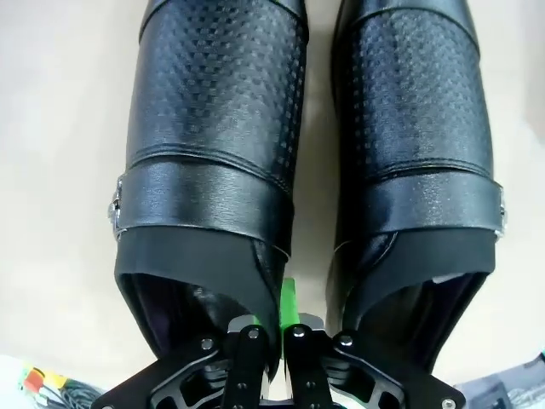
The real-world distance between the surface at <249, 384> and the surface at <157, 58> is approximately 11.5 cm.
The Euclidean distance from the surface at <123, 14> to the surface at <398, 85> measures 15.6 cm.
Relative to the camera, the surface at <255, 159> sits at a depth of 10.2 cm.
Measured in 3D, the distance from the surface at <140, 298> to the surface at <231, 121> is 7.9 cm.
In camera coordinates, the surface at <123, 14> has a depth of 14.1 cm.
